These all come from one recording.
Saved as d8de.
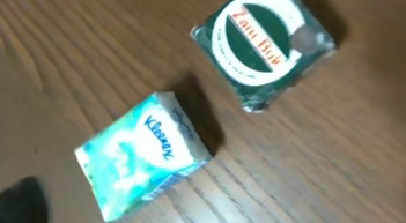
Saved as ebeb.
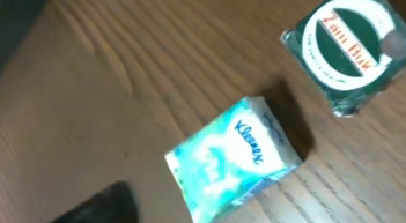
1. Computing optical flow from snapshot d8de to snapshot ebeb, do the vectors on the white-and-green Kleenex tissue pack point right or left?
Right.
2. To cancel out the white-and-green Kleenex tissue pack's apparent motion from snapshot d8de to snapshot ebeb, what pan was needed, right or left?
Right.
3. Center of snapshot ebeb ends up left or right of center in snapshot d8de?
Left.
